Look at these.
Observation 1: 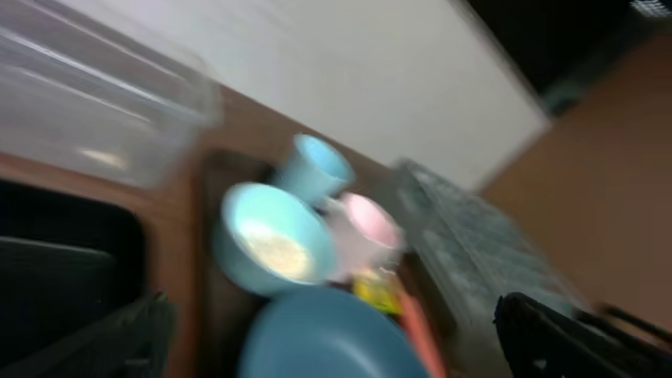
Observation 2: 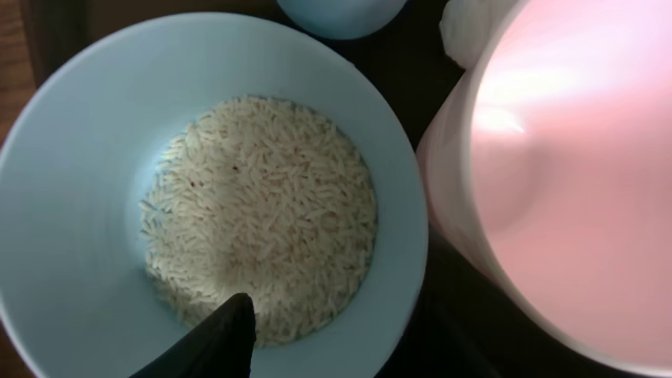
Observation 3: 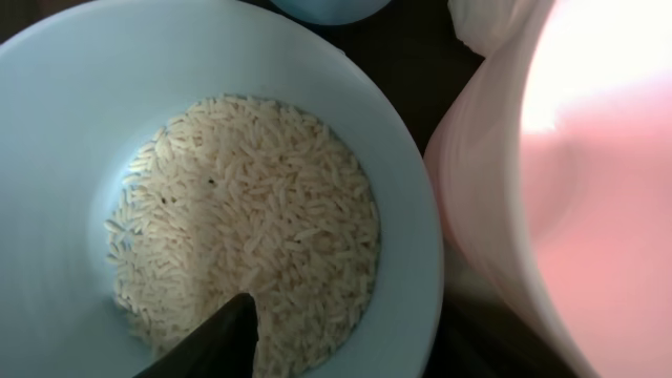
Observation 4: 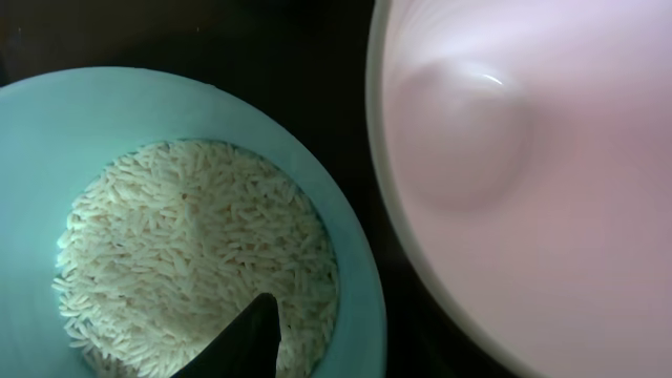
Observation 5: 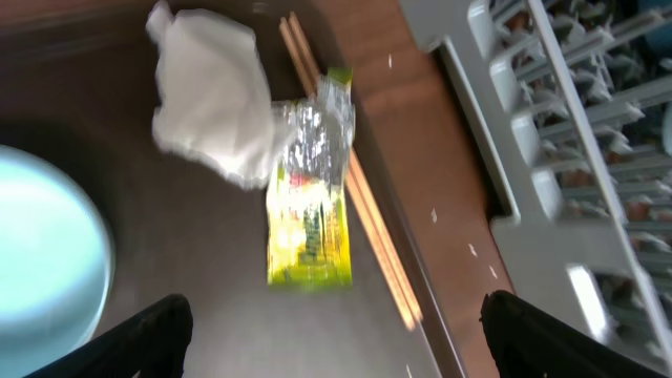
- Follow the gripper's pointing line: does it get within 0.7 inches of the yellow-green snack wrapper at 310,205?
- No.
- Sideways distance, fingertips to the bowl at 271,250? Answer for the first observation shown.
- Roughly 2.8 inches left for the bowl at 271,250.
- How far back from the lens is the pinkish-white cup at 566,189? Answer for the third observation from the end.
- 4.4 inches or so.
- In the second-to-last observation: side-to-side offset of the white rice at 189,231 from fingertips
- It's 2.0 inches left.
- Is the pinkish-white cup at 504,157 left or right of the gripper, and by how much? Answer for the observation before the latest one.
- I'd say 2.3 inches right.
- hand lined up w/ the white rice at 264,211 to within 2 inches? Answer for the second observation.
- Yes.
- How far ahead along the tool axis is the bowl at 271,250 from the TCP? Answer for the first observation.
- 8.7 inches more.
